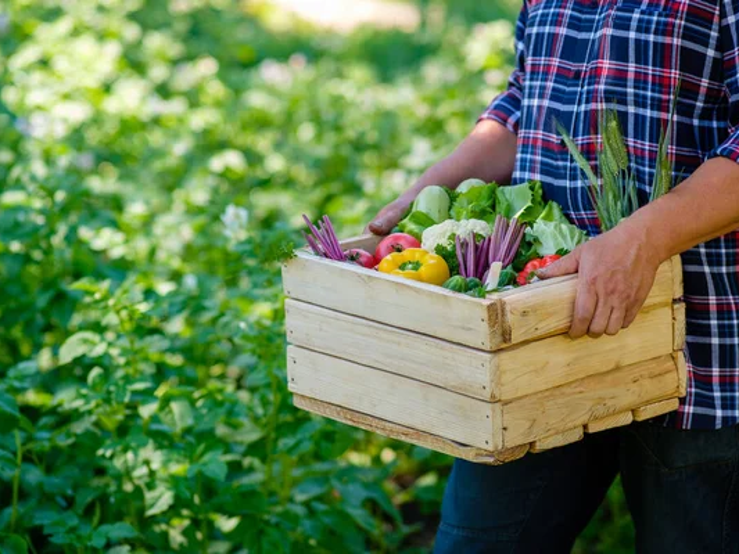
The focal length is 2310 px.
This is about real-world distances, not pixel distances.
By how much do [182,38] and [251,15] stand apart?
579 cm

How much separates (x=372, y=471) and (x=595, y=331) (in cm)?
246

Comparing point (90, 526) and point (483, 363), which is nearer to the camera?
point (483, 363)

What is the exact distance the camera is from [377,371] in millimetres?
3996

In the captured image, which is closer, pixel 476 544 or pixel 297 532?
pixel 476 544

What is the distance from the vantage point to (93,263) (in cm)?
714

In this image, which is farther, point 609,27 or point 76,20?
point 76,20

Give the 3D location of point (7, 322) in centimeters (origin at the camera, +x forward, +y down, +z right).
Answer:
(718, 14, -113)

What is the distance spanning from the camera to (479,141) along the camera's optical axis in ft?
16.1

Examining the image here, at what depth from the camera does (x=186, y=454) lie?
5.44 m

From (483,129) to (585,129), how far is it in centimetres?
67

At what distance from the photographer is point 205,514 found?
5.62 meters

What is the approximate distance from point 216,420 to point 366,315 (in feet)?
5.64

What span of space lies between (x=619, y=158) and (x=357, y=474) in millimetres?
2310

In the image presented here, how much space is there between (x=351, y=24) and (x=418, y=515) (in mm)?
17277

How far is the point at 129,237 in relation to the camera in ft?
25.1

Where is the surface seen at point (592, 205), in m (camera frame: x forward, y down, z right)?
(4.32, -0.13, 0.42)

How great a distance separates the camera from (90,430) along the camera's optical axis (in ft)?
18.8

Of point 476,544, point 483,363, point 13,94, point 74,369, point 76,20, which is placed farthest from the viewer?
point 76,20

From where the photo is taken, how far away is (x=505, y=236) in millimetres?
4146

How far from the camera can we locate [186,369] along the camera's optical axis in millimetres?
6463

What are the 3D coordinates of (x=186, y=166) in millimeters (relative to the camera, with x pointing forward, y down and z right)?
(9512, -455, -755)

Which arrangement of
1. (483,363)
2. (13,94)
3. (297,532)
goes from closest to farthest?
(483,363)
(297,532)
(13,94)
